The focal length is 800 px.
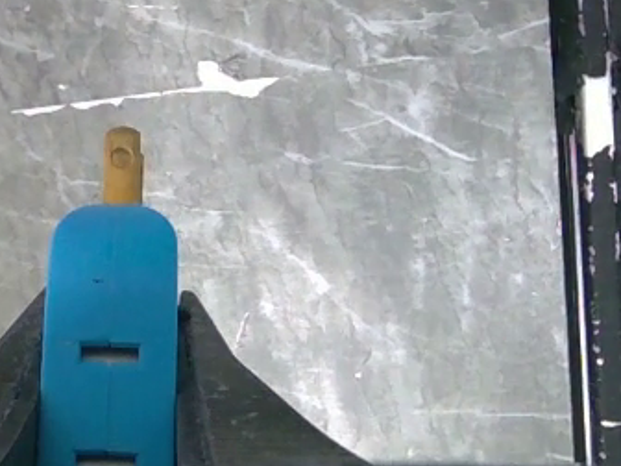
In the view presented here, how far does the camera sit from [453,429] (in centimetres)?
34.3

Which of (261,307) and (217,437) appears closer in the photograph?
(217,437)

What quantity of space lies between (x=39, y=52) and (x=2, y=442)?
0.921ft

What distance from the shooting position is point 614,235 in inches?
12.80

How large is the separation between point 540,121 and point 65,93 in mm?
190

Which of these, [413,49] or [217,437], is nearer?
[217,437]

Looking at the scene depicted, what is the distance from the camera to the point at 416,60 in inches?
12.55

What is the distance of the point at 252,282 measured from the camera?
33.7 cm

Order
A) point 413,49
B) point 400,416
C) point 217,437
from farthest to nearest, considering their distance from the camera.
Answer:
point 400,416
point 413,49
point 217,437

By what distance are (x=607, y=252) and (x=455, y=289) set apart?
5.6 cm

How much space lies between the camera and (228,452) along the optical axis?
0.077 metres

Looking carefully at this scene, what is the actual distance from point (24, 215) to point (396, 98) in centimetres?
16.5

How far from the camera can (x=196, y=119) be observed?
0.326m

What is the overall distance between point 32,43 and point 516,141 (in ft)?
0.656

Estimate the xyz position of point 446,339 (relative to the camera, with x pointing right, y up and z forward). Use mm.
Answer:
(52, -42, 336)

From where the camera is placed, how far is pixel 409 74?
320mm

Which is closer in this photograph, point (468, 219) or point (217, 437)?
point (217, 437)

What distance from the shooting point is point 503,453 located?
1.127ft

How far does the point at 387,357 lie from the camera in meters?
0.339

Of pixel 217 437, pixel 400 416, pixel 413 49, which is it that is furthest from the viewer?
pixel 400 416

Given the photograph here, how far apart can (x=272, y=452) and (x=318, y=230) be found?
25.4 centimetres

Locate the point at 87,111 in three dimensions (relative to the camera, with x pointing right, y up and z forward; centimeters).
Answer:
(-9.5, 5.2, 32.8)

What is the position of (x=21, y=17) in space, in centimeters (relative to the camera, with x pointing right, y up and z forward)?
(-12.3, 9.2, 32.3)
